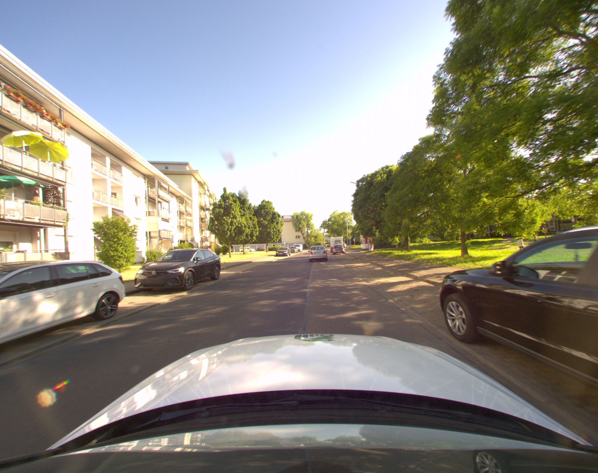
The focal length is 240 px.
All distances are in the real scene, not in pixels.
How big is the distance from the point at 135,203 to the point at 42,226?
17501 mm

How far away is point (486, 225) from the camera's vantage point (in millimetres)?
8442

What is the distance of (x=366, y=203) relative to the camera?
21766 millimetres

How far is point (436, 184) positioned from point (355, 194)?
1057 cm

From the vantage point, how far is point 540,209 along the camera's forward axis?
1289 cm

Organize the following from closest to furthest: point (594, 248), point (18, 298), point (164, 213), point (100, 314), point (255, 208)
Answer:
1. point (594, 248)
2. point (18, 298)
3. point (100, 314)
4. point (164, 213)
5. point (255, 208)

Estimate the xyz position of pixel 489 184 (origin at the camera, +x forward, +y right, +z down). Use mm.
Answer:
(7888, 6477, -1736)

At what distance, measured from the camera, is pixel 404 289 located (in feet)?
25.1

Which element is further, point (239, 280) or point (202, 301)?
point (239, 280)

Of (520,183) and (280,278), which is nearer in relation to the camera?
(520,183)

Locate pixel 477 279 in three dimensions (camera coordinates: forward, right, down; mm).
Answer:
(3058, 2363, 560)

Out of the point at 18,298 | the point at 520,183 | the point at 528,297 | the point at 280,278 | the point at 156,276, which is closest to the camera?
the point at 528,297

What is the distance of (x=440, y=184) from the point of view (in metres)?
14.2

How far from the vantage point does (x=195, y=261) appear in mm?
10603

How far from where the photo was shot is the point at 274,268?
57.1ft

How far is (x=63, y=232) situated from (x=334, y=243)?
3391cm

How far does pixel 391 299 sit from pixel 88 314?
7265 mm

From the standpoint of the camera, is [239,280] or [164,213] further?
[164,213]

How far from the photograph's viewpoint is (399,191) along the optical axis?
16400 mm

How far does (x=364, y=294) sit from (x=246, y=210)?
39.7m

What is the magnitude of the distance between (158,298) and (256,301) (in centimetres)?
394

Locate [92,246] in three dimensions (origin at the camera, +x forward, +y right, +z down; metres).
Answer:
(22.83, -18.50, 0.87)

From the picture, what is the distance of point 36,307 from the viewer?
14.9 ft
